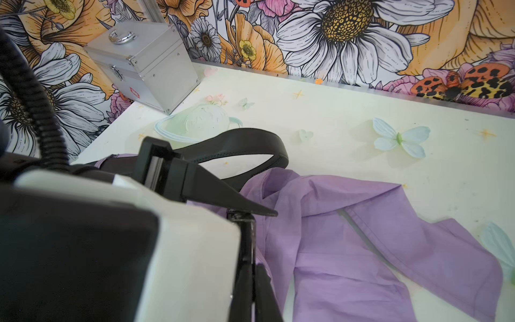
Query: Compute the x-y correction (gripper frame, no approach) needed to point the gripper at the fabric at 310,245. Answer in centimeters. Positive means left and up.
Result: (-9.0, -14.3)
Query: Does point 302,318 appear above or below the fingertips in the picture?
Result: Below.
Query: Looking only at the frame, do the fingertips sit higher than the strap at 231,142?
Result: No.
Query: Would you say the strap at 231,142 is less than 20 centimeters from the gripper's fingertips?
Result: Yes.
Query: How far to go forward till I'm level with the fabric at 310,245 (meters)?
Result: 0.144
